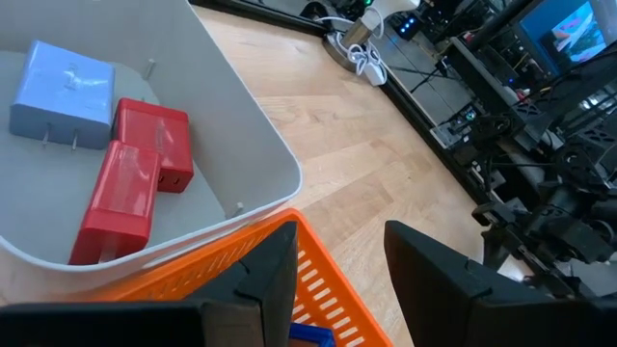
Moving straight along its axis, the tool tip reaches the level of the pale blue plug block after 3.9 inches.
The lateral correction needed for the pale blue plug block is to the left.
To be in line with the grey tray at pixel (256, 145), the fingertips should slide 1.9 inches to the left.
